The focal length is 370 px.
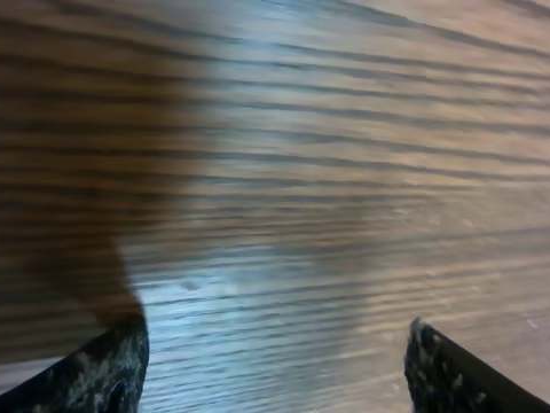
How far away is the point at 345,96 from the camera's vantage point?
0.09 meters

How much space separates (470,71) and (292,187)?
58mm

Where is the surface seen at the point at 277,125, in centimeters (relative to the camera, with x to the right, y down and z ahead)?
(0.1, -1.9, 8.9)

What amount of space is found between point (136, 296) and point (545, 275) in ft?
0.48

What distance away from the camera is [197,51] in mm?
78

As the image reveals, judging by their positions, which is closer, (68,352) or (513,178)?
(68,352)

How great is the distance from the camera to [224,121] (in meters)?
0.09

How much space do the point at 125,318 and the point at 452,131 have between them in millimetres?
101

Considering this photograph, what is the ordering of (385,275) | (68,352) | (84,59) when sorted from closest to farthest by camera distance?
(84,59) → (68,352) → (385,275)

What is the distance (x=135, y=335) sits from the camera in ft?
0.30

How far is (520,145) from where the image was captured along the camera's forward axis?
114mm

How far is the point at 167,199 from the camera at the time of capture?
0.09 meters

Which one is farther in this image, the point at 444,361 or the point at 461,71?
the point at 461,71

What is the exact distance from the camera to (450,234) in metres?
0.12

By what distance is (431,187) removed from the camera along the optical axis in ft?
0.36

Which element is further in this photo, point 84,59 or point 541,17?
point 541,17

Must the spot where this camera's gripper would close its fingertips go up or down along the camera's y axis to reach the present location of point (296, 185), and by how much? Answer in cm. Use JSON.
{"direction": "up", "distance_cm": 3.9}

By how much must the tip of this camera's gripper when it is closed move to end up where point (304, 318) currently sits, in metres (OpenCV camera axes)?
(0.008, 0.000, 0.016)

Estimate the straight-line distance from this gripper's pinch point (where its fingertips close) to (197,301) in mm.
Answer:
23

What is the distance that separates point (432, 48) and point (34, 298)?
0.373 feet

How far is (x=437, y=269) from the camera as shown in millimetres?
122

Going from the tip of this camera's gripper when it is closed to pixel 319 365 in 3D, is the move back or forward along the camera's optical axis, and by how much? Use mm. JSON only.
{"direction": "forward", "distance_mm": 25}

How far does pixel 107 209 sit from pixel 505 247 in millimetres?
127

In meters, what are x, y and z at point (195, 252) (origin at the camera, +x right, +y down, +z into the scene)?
(-0.020, 0.012, 0.094)

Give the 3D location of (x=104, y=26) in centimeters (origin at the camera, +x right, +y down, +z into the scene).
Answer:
(-3.3, -3.5, 7.2)

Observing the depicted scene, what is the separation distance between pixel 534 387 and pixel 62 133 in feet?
0.69

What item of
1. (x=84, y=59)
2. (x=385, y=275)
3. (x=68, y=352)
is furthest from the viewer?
(x=385, y=275)
